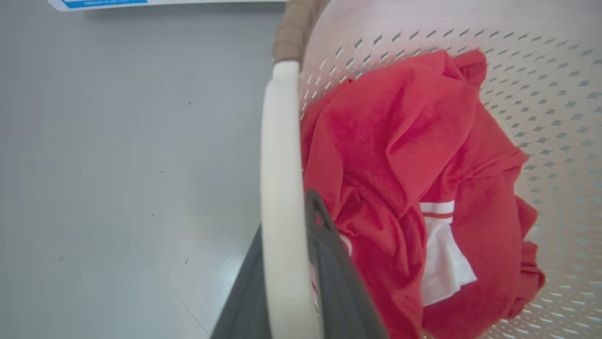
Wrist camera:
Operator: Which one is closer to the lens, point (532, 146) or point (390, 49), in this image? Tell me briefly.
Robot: Point (390, 49) is nearer the lens.
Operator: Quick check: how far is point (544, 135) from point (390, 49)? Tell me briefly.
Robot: Straight line: 199mm.
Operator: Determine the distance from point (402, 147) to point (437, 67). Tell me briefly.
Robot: Roughly 55mm in a straight line.
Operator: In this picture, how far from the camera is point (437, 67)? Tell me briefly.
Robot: About 138mm.
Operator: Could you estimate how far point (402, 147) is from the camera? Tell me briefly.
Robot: 137mm.
